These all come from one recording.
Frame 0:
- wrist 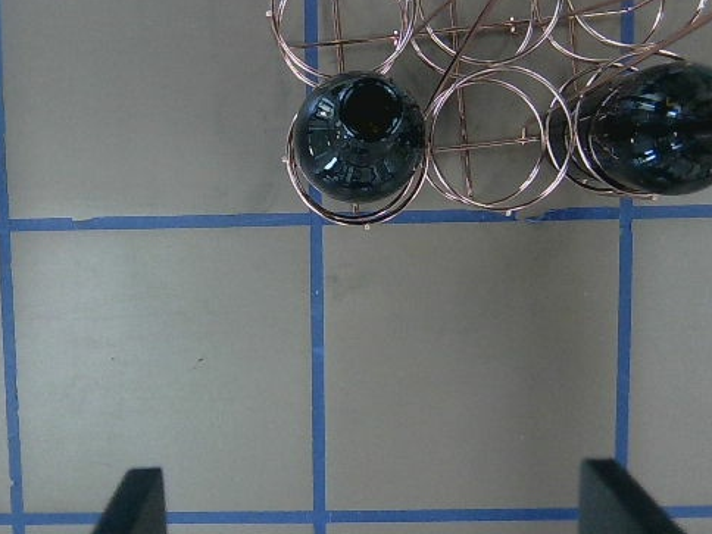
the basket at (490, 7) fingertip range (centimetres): 42.8
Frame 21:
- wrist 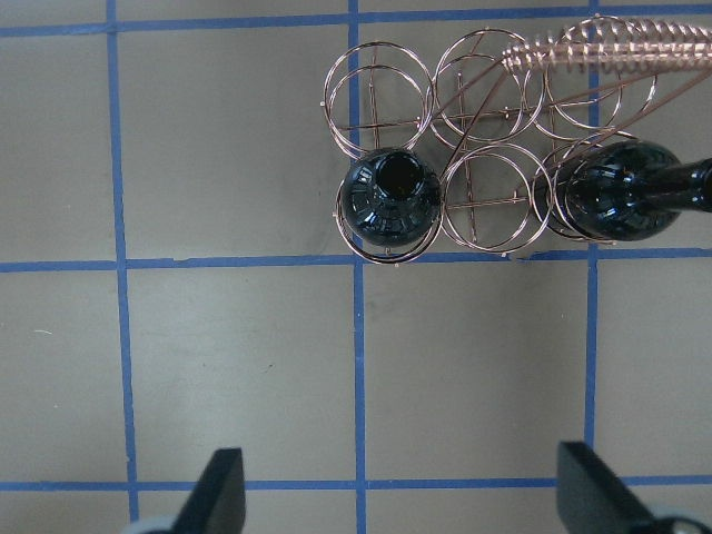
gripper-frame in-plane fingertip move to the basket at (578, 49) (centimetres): right by 7.1, then up by 13.8
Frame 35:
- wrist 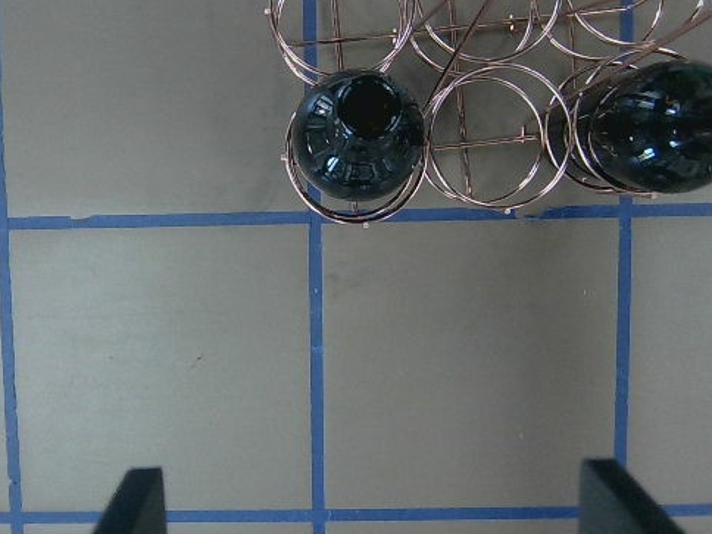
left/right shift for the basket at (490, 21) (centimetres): right by 11.8
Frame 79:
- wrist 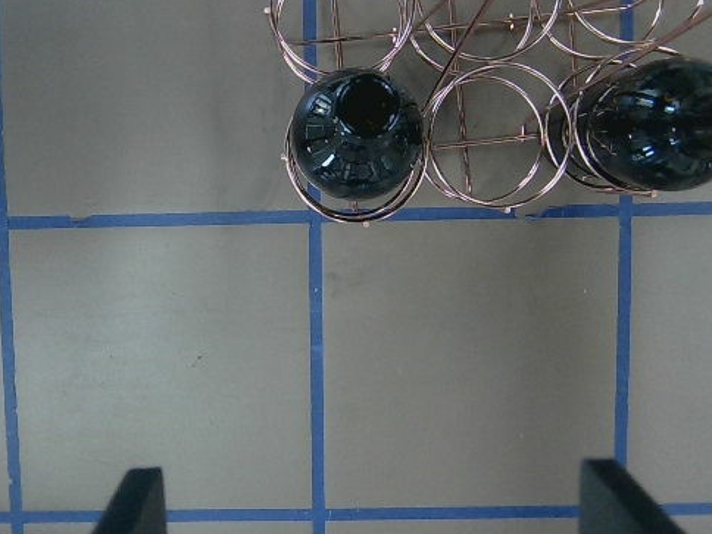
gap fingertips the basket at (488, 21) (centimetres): 42.6
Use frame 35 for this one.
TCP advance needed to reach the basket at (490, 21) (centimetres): 36.8
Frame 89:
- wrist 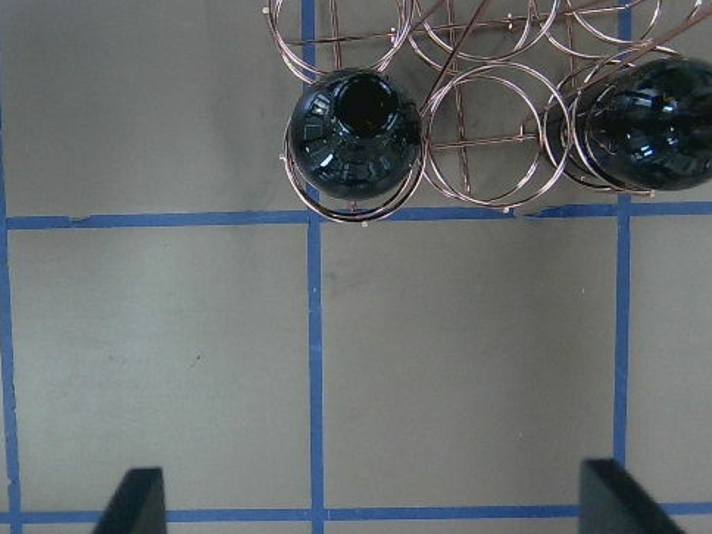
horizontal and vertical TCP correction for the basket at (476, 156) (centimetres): right by 10.9, then up by 7.9
